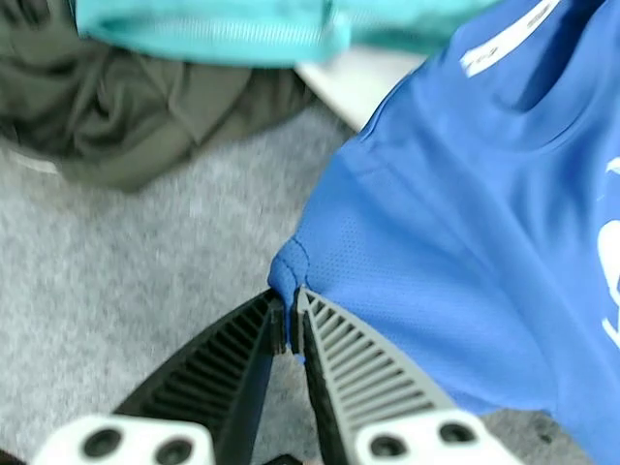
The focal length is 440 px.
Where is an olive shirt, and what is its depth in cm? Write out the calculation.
Location: (125, 117)
Opposite edges: (115, 188), (155, 58)
Size in the image = √((155 − 115)² + (188 − 58)²) = 136 px
Physical size ≈ 7.5 cm
Distance = focal length × physical size / size in the image = 440 × 7.5 / 136 = 24.3 cm
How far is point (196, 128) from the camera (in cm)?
24.4
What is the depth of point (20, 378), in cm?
26.0
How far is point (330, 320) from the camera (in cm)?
10.8
